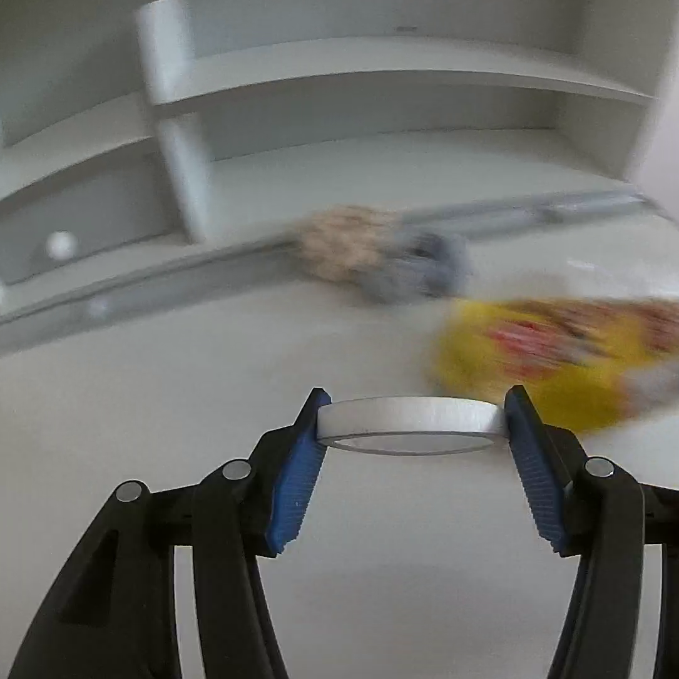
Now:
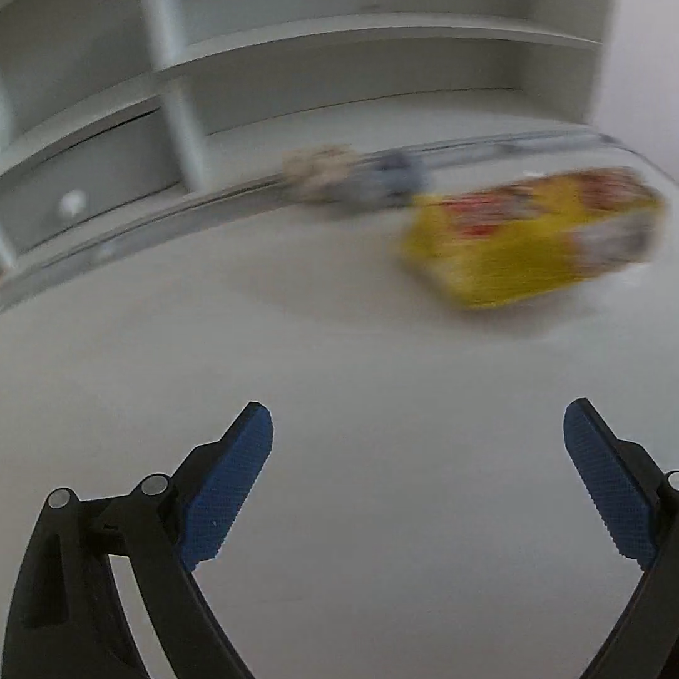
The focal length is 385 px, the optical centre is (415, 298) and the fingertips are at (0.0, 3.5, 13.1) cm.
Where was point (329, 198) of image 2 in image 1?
[354, 281]
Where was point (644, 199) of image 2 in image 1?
out of view
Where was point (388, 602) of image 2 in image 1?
out of view
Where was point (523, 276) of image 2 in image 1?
[567, 416]
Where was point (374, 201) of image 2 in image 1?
[405, 293]
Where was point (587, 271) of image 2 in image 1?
[632, 413]
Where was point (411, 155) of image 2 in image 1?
[448, 238]
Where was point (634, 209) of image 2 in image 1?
out of view
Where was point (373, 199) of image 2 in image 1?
[404, 291]
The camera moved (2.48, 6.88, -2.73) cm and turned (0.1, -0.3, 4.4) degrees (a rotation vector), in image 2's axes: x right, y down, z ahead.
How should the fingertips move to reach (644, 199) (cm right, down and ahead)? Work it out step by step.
In image 1: out of view, so can't triangulate
Estimated depth ≈ 19.8 cm
Right of the camera ≈ 13.9 cm
Down from the camera ≈ -6.0 cm
From the fingertips = (right, down, depth) - fingertips = (13.9, -6.0, 19.8) - (0.0, 3.5, 13.1) = (13.9, -9.5, 6.7) cm
Between the fingers? no
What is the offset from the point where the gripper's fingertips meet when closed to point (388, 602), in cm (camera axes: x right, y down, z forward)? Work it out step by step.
In image 1: out of view, so can't triangulate
Estimated depth ≈ 12.2 cm
Right of the camera ≈ -1.1 cm
Down from the camera ≈ 12.6 cm
From the fingertips = (right, down, depth) - fingertips = (-1.1, 12.6, 12.2) - (0.0, 3.5, 13.1) = (-1.1, 9.1, -0.9) cm
Between the fingers? no
